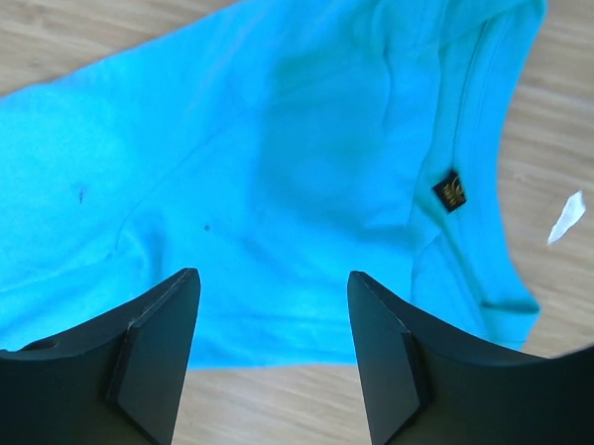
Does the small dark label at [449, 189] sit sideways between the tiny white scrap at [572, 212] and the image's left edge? yes
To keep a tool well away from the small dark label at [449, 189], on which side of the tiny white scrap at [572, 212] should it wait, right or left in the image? right
